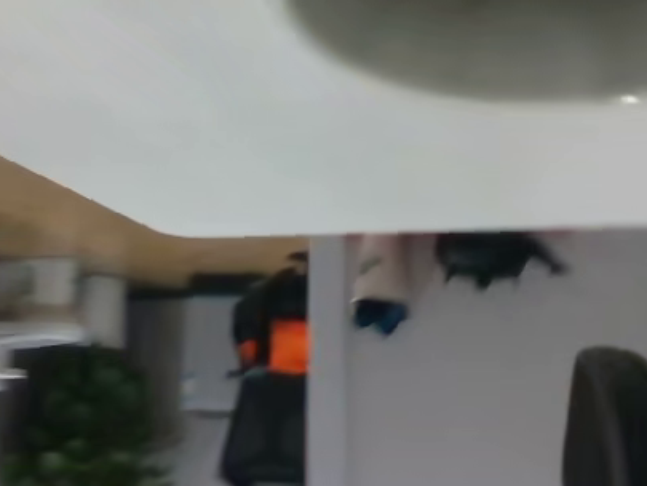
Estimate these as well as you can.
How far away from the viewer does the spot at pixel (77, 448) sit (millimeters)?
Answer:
4942
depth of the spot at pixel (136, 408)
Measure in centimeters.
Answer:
515.6
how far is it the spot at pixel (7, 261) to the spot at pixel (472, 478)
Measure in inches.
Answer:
155.8
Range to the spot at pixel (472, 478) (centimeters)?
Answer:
135.9
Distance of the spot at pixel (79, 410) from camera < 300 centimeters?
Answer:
No
